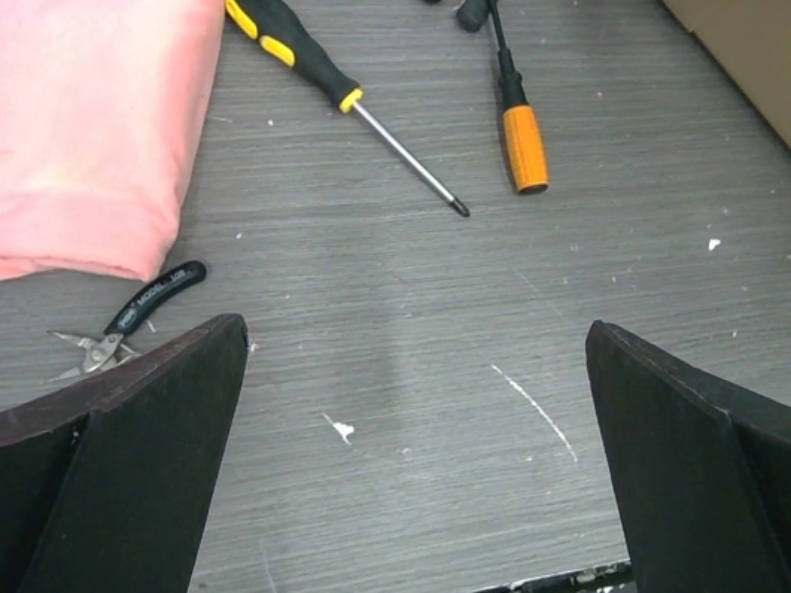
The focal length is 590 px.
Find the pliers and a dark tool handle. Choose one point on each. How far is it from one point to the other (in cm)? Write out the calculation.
Pliers: at (106, 353), depth: about 30.7 cm
Dark tool handle: at (182, 276), depth: about 31.6 cm
Difference across the image: about 5.5 cm
Depth difference = 31.6 - 30.7 = 0.9 cm
Straight-line distance = sqrt(difference across the image^2 + depth difference^2) = sqrt(5.5^2 + 0.9^2) = 5.6 cm
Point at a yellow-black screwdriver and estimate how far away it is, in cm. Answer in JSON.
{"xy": [265, 18], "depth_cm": 33.7}
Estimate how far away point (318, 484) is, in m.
0.324
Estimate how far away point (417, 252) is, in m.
0.359
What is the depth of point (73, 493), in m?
0.076
